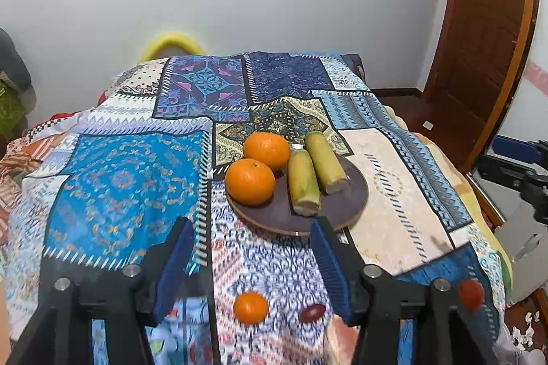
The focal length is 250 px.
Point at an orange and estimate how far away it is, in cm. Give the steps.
Pixel: (267, 148)
Endpoints: (247, 139), (288, 159)
Size in pixels = √((288 − 247)² + (159 − 139)²) = 46 px
Real size ≈ 6.5 cm
Distance = focal length × real size ÷ size in pixels = 250 × 6.5 ÷ 46 = 35.3 cm
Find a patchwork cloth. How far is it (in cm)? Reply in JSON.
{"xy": [145, 159], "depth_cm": 35.8}
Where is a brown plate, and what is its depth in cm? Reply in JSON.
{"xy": [342, 208], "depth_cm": 30.3}
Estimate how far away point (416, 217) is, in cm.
30.9
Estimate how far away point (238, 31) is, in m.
1.256
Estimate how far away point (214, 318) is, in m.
0.212
